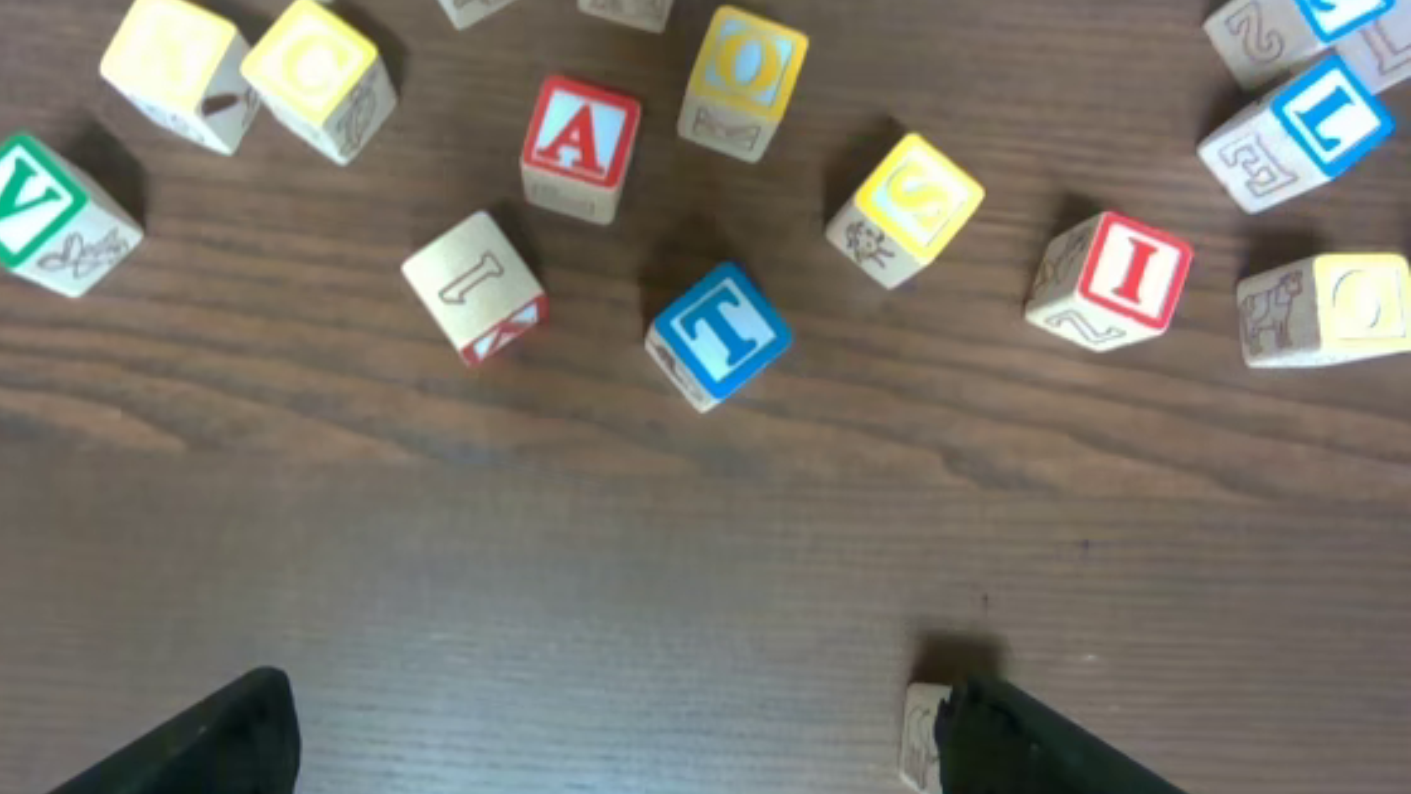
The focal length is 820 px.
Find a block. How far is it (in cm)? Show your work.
Location: (36, 212)
Opposite edges: (0, 262), (87, 174)
Span in the image = √((87 − 0)² + (262 − 174)²) = 124 px
Physical span ≈ 3.4 cm
Depth = focal length × physical span / span in the image = 820 × 3.4 / 124 = 22.5 cm
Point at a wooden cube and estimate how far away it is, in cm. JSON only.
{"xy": [177, 51], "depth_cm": 23.3}
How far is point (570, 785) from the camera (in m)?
0.249
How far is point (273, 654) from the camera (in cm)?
24.8
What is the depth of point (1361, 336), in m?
0.243
